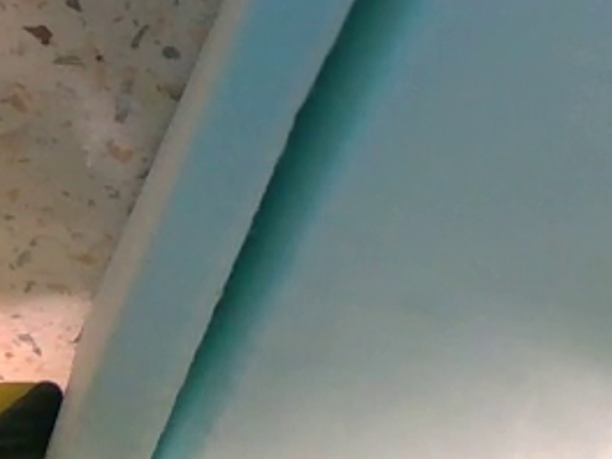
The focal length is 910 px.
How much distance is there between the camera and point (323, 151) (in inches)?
2.95

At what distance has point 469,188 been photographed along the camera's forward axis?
0.080 m

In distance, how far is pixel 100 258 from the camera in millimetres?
114

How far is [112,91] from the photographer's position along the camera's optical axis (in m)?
0.103

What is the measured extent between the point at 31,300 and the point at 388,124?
5.9cm

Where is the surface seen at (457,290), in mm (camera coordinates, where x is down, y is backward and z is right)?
(6, -84, 14)

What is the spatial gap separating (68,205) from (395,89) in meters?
0.050

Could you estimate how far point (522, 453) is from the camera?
94mm

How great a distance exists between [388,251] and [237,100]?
0.068 feet

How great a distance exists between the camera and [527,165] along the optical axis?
3.17 inches

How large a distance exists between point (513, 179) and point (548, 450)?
3.1 cm

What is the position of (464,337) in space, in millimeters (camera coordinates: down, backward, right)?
(10, -86, 15)

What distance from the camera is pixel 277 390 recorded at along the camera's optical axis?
83 millimetres

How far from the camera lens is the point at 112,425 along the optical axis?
3.16 inches

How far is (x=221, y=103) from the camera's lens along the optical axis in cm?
6.9

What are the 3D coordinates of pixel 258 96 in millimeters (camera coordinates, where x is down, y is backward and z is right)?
(-10, -69, -4)
